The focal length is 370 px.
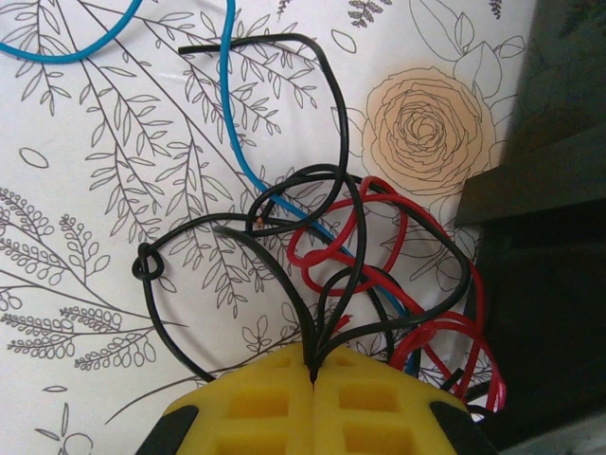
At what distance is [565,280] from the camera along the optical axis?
75mm

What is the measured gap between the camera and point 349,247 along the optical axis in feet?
0.334

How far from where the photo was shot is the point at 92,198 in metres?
0.095

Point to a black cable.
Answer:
(345, 133)

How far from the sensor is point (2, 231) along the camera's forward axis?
9.2 centimetres

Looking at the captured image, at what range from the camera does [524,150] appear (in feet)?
0.341

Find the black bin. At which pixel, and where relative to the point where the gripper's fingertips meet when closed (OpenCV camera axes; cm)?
[549, 313], offset (5.0, -1.6, -1.7)

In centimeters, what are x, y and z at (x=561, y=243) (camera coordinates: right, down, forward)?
(5.4, 0.3, 7.7)

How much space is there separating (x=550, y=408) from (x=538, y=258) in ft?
0.111

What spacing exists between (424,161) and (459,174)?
0.037 feet

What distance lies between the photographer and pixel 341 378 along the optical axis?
7.3 cm

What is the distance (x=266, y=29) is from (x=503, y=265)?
91 mm

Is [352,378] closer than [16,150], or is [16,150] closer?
[352,378]

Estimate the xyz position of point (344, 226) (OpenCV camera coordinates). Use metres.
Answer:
(0.010, -0.001, 0.099)

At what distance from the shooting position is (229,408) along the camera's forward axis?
6.7 cm

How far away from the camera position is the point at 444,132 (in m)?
0.108

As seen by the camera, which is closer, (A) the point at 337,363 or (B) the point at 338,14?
(A) the point at 337,363

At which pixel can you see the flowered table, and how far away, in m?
(85,237), 0.094 m

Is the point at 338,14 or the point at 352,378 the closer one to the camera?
the point at 352,378
